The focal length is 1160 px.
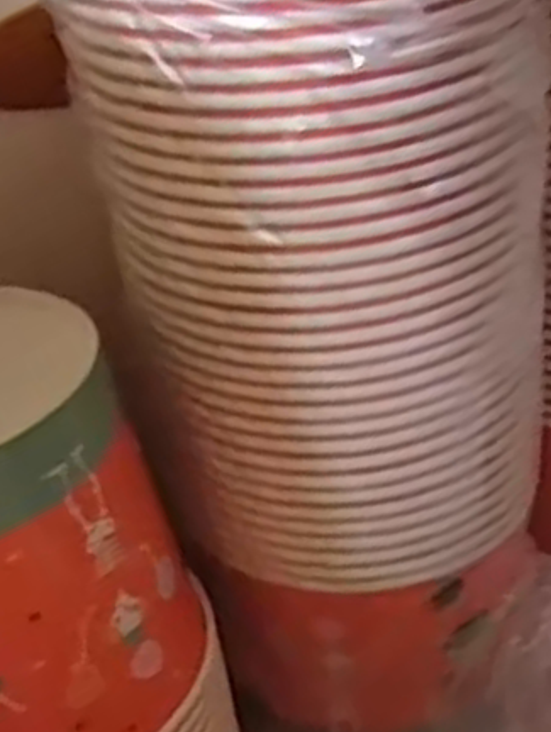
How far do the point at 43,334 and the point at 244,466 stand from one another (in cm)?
9.1

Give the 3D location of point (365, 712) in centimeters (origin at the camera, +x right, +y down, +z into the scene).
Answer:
(4.0, 15.5, 51.0)

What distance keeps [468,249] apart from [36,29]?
0.608 ft

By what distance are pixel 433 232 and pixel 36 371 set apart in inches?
5.68

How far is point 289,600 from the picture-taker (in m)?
0.484

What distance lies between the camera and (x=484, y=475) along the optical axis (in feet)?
1.470

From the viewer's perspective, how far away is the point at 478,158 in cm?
38.7

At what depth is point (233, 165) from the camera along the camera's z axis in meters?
0.373

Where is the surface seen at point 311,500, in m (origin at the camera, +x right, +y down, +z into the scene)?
(0.014, 0.052, 0.446)

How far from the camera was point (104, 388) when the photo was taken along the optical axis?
40.4 cm

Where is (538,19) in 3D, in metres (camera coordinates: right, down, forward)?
(0.090, -0.119, 0.394)

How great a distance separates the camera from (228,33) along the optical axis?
351 millimetres

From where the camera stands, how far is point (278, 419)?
0.428m

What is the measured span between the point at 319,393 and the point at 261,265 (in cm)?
5.6

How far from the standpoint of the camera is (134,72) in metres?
0.378

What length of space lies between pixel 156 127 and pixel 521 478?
0.686ft

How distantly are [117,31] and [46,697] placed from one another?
0.719 feet

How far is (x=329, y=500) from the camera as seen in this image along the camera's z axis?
442mm
